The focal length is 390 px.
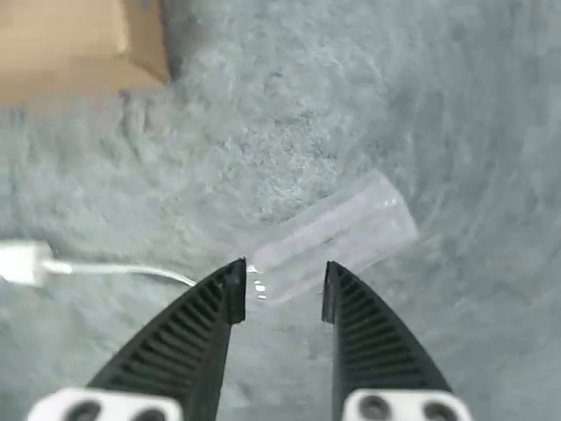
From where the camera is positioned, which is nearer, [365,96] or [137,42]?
[137,42]

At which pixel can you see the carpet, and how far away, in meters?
[438, 105], 0.238 meters

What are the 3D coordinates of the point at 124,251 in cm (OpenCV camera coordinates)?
(-9.9, 2.4, 24.0)

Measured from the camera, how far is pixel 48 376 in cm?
24.1

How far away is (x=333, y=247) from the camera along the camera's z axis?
24.0cm

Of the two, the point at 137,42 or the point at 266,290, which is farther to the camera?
the point at 266,290

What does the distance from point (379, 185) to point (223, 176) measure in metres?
0.09

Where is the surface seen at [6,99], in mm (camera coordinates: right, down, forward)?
(-165, -65, 230)

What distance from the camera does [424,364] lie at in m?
0.09

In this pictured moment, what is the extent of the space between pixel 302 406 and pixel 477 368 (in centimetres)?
10.8

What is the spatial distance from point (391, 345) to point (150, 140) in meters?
0.20

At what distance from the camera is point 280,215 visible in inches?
9.46

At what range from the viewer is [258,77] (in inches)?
9.33

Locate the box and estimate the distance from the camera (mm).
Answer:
(80, 45), 179 mm

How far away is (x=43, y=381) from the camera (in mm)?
241

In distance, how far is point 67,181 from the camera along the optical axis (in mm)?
239

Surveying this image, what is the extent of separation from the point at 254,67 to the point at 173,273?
133 millimetres

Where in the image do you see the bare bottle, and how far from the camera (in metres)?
[337,230], 0.240 metres

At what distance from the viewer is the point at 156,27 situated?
224mm

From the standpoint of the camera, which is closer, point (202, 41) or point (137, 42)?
point (137, 42)
